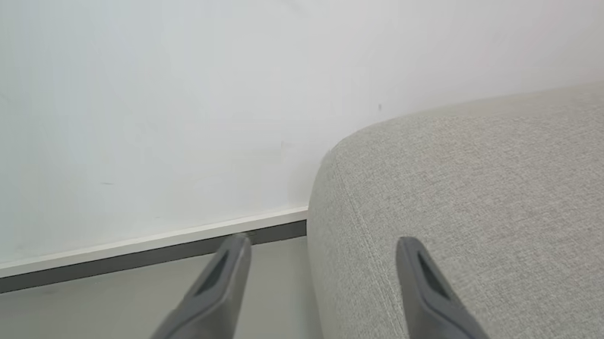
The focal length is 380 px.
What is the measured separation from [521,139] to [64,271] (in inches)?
32.07

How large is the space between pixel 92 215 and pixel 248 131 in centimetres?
32.7

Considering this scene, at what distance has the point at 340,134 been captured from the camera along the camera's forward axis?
66.9 cm

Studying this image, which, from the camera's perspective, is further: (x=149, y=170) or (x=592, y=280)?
(x=149, y=170)

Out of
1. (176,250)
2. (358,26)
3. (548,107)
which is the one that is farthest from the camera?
(176,250)

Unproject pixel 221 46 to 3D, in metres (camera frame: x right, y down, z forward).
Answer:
(-0.116, -0.177, 0.580)

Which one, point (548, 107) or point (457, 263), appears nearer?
point (457, 263)

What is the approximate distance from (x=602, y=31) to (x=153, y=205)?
2.777 ft

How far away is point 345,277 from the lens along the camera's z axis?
0.920 feet

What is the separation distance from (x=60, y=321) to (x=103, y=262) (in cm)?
12.7

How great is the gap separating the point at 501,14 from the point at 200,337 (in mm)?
682

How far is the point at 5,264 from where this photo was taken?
710 mm

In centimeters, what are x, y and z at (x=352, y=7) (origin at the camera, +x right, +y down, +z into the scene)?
(7.5, -23.4, 57.5)

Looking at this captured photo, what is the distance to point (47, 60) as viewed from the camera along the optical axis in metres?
0.56

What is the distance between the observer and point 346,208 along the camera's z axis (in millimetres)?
325

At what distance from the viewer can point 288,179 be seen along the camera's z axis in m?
0.70

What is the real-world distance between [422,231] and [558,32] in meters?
0.57

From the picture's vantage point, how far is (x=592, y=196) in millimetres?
225

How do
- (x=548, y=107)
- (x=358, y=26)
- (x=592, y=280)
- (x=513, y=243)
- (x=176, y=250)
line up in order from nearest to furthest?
(x=592, y=280)
(x=513, y=243)
(x=548, y=107)
(x=358, y=26)
(x=176, y=250)

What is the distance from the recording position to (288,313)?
0.61 metres

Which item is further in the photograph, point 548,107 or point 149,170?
point 149,170

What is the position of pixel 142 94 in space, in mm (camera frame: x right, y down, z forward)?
(-240, -111, 599)

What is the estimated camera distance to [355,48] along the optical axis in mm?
602
